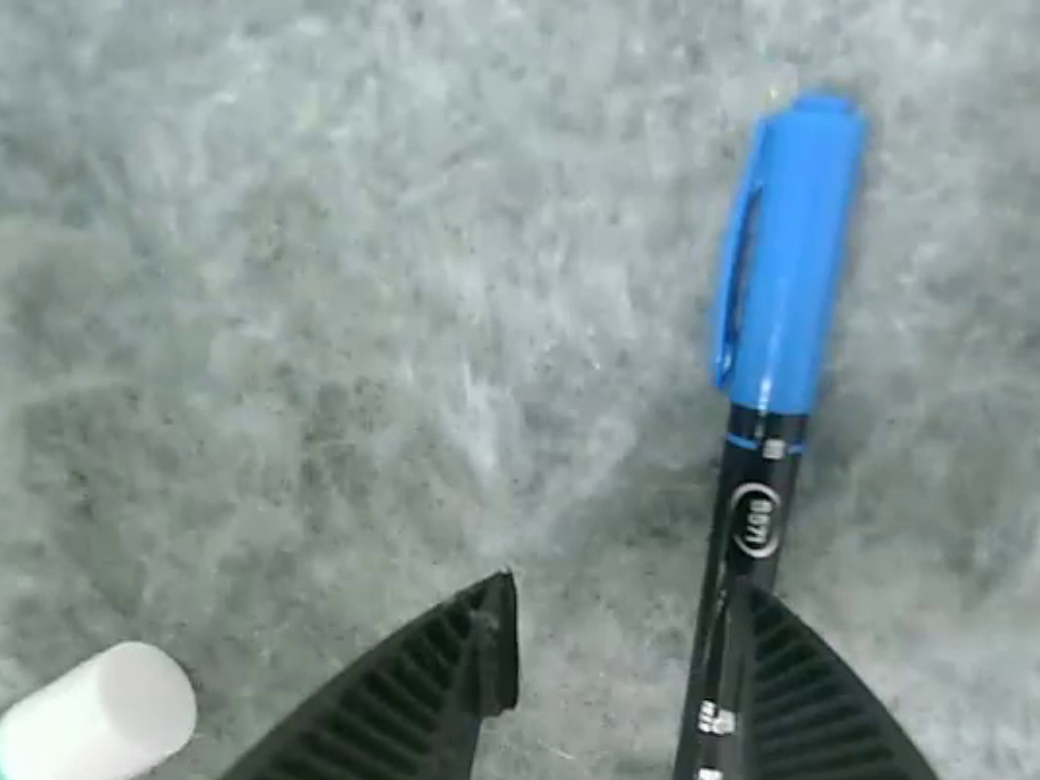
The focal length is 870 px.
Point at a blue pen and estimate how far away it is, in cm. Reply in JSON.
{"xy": [790, 216], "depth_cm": 11.6}
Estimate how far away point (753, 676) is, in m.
0.107
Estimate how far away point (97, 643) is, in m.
0.148
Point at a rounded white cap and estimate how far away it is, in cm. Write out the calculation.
Position in the image: (117, 715)
Edge pixels: (63, 676), (127, 779)
Size in the image = sqrt((127 - 63)^2 + (779 - 676)^2) = 121 px
True size: about 2.0 cm
Depth = focal length * true size / size in the image = 870 * 2.0 / 121 = 14.4 cm
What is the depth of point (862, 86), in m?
0.119
